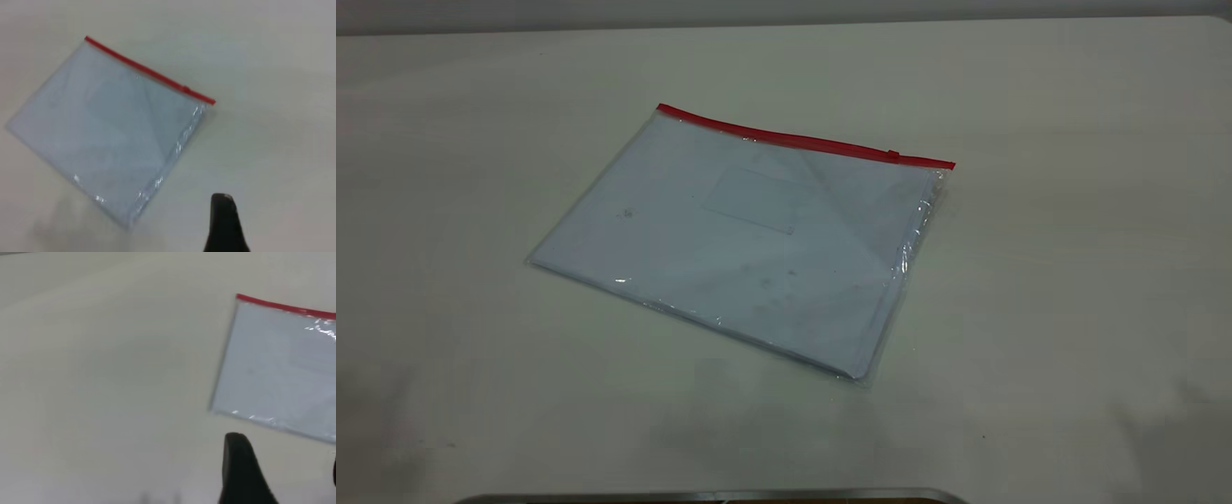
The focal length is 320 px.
Depth to the bag located at (110, 125), please. Report lengths in cm.
about 55.0cm
How far off is the surface at (95, 16) from whoever took this picture? Report lengths in cm.
about 66.9cm
Estimate depth: the surface at (314, 243). Report lengths in cm.
about 41.3cm
the depth at the surface at (125, 44)? Report lengths in cm.
about 62.0cm
At what distance from the camera does the surface at (126, 104) appear? Report lengths in cm.
about 56.1cm
